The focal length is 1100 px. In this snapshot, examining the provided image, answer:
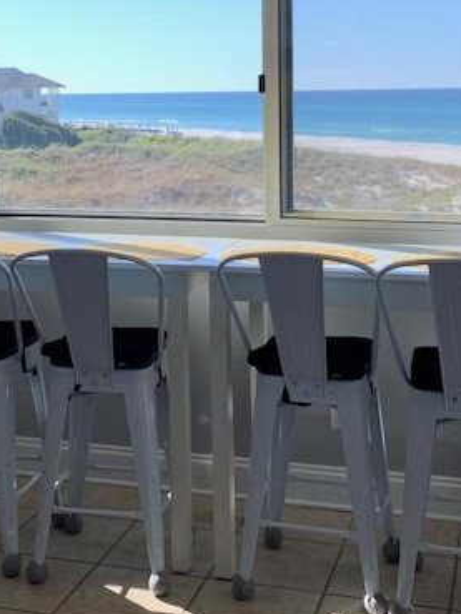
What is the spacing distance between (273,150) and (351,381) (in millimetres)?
1122

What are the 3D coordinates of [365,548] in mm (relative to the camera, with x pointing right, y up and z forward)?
(371, -662, 3240)

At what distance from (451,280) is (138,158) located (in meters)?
1.62

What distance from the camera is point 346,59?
3.91 meters

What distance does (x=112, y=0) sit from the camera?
13.6ft

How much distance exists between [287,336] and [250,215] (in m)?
1.03

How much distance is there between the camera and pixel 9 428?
3482 mm

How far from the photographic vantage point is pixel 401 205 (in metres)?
3.96

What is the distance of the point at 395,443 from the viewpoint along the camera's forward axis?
4.03 meters

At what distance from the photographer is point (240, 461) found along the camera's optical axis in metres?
4.13

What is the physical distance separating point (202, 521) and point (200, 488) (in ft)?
0.89

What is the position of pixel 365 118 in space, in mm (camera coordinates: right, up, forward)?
(483, 671, 3930)

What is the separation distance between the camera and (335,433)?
13.4ft

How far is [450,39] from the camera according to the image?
3814mm

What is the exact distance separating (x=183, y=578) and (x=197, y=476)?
2.43 ft

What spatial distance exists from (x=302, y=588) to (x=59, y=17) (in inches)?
89.6

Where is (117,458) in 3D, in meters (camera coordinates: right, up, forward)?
(-0.43, -0.57, 4.30)

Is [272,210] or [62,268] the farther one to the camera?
[272,210]

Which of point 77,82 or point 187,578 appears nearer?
point 187,578

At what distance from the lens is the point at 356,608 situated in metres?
3.29
